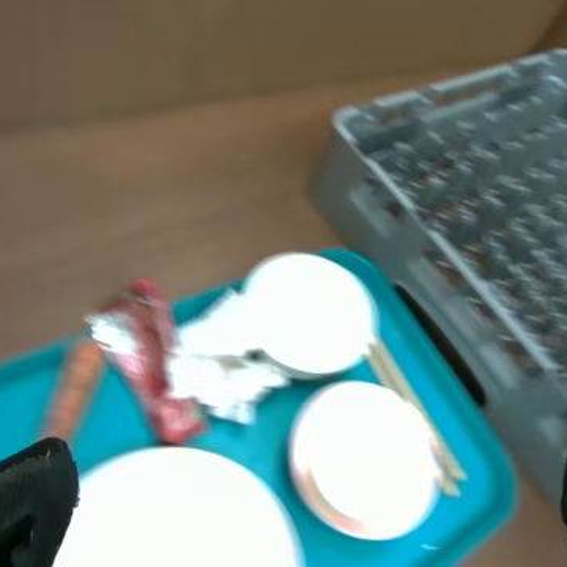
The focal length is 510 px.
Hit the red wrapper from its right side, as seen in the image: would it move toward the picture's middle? No.
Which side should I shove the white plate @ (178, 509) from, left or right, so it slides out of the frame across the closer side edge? Right.
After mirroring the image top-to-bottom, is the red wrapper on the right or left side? Left.
